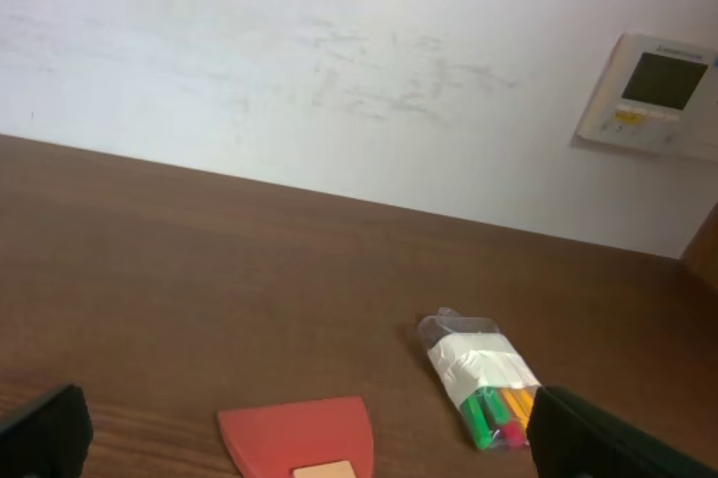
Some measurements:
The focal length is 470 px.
**How far off is the marker bag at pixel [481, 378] from the hand's fingertips? No need to be exact.**
about 264 mm

**whats the distance to the orange scraper blade from the gripper fingers
No need to be exact.**
about 202 mm

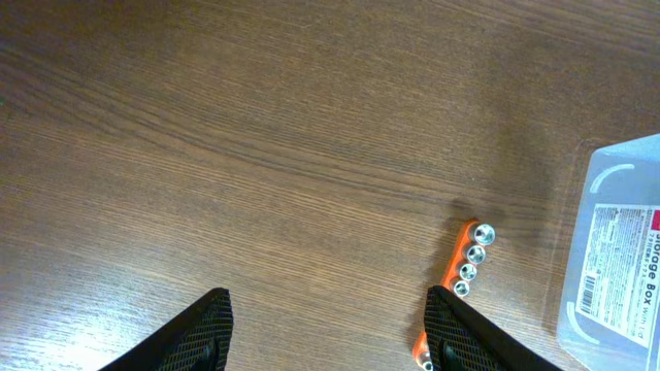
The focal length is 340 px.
**How far off is the label at pixel [619, 259] from the hand's fingertips? No need to be exact.**
about 203 mm

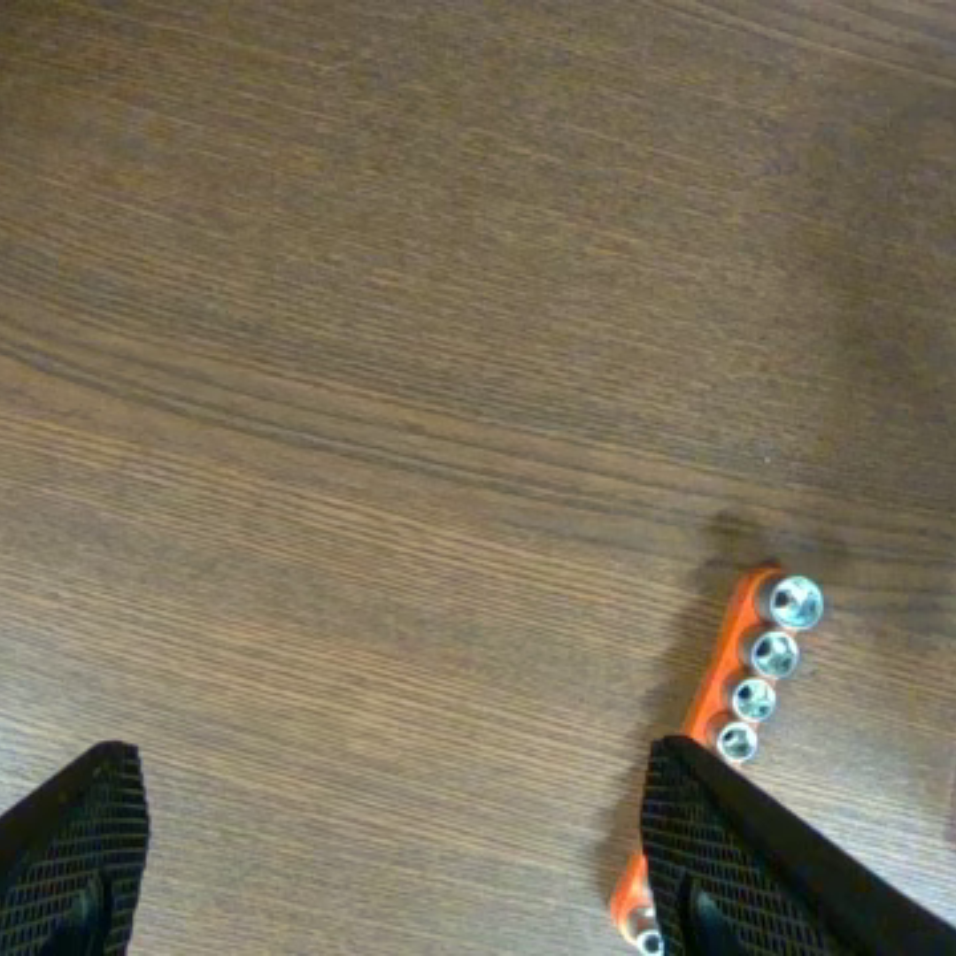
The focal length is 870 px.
**How far off is the rail at pixel [734, 649] from the hand's fingertips? No need to be exact.**
about 195 mm

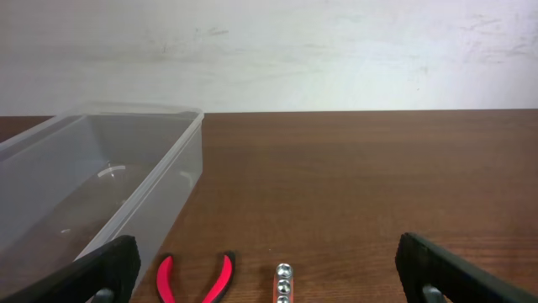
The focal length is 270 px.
**How far off is the pliers at pixel [224, 276] from the hand's fingertips? No need to be exact.**
about 189 mm

